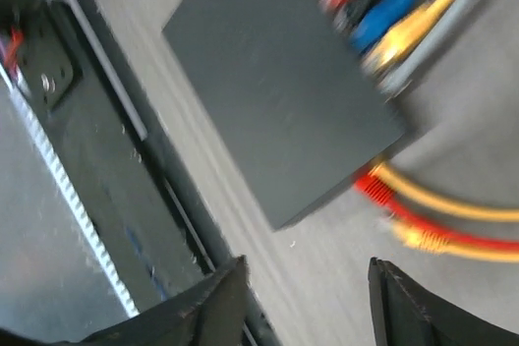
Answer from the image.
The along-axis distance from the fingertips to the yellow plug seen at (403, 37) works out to 111 millimeters.
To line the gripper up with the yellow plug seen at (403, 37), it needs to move 46 millimeters to the right.
